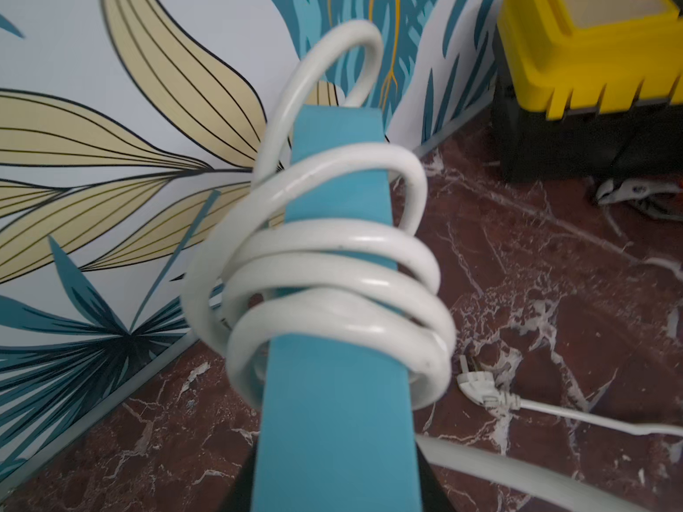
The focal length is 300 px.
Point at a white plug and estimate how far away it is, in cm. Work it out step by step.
Position in the image: (476, 383)
Endpoints: (475, 403), (493, 376)
Size in pixels = √((493 − 475)² + (403 − 376)²) = 32 px
Real size ≈ 3.3 cm
Distance from the camera = focal length × real size / size in pixels = 300 × 3.3 / 32 = 30.9 cm
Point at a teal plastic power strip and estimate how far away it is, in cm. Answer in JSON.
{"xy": [336, 462], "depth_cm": 5.6}
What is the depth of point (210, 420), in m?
0.369
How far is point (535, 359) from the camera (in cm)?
31.8
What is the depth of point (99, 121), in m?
0.242
